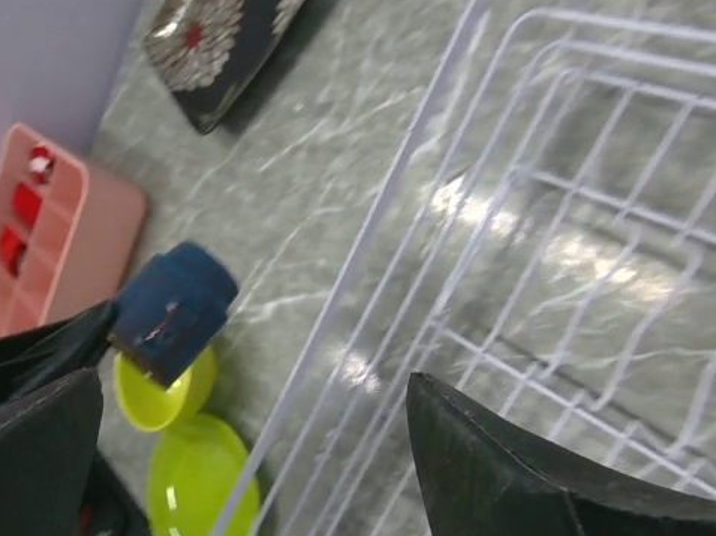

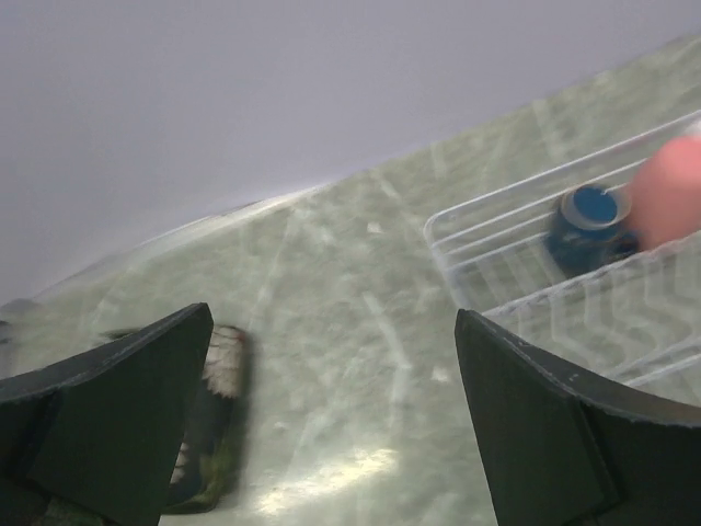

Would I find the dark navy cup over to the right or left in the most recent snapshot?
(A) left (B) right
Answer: (B)
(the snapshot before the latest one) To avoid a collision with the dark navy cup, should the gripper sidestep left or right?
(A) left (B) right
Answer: (B)
